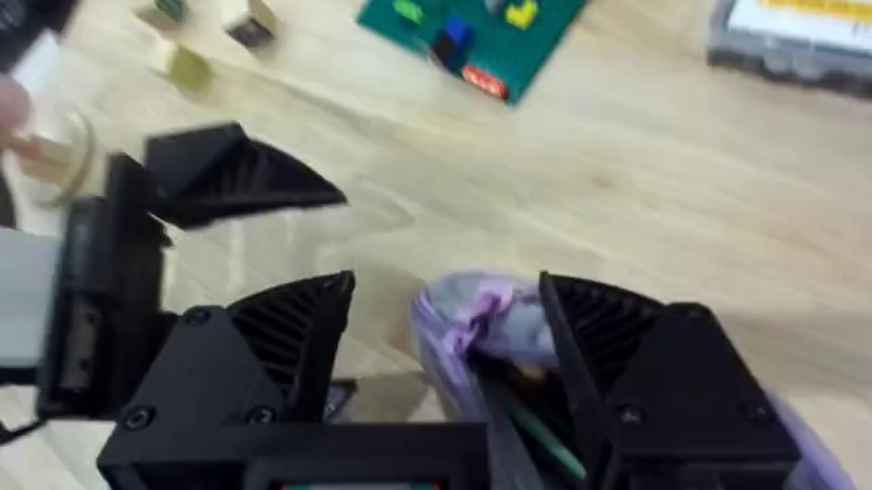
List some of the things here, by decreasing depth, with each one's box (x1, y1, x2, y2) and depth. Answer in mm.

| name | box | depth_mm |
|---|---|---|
| wooden block | [150, 38, 210, 91] | 448 |
| blue lego brick | [444, 15, 473, 49] | 341 |
| green lego baseplate | [358, 0, 585, 103] | 332 |

